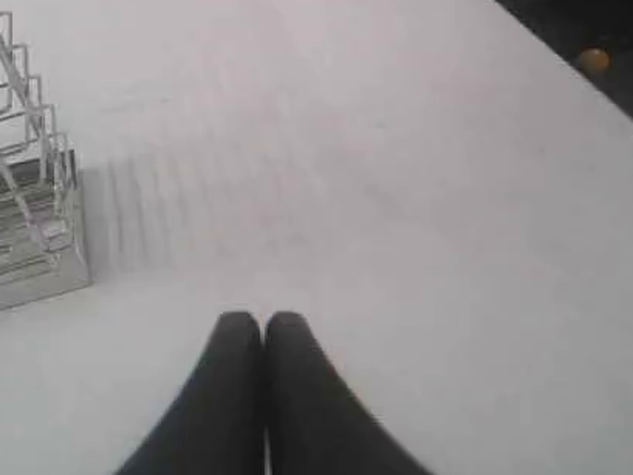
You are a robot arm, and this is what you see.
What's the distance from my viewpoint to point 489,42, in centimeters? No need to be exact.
52 centimeters
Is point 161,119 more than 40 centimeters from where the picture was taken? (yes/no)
yes
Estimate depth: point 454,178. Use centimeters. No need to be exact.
42 centimeters
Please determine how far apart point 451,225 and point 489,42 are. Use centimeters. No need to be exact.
19 centimeters
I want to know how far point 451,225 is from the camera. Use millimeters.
389 millimeters
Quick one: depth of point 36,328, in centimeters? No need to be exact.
35 centimeters
